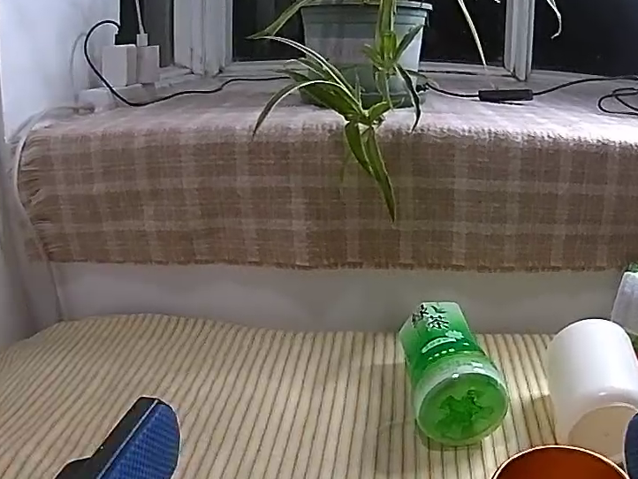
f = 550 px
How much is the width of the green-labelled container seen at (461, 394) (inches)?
Maybe 2.3 inches.

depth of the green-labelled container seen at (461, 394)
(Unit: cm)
It's roughly 36.2 centimetres from the lens.

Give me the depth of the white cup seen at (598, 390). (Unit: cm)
The depth is 33.5 centimetres.

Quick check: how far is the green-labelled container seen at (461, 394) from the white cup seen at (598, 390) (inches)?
Looks like 3.7 inches.

